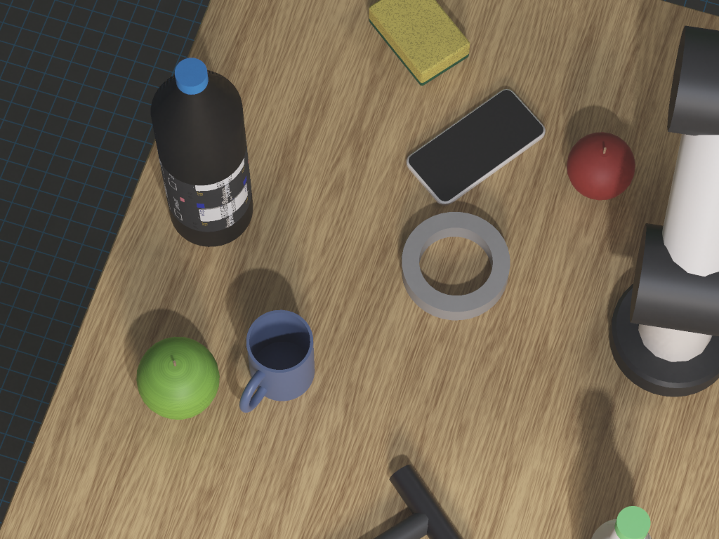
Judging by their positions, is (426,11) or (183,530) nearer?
(183,530)

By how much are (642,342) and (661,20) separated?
1.281 ft

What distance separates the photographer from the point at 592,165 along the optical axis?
2.299 meters

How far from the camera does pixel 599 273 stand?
91.38 inches

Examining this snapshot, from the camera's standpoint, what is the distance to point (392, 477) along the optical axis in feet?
7.268

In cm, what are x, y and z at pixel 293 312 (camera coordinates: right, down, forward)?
(-6.8, 4.5, 230.4)

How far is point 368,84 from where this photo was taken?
7.887 ft

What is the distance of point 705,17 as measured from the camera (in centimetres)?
243.5

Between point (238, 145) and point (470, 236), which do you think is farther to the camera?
point (470, 236)

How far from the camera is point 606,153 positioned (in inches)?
90.58

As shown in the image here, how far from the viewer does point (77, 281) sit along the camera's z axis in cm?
326.3

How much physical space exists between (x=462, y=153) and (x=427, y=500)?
0.389m

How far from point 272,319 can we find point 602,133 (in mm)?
400

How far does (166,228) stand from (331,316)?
20.0 cm

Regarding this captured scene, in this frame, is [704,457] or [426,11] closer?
[704,457]

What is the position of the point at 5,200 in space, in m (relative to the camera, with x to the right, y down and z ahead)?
(-0.525, -0.103, 3.311)

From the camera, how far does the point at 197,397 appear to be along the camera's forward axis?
86.86 inches
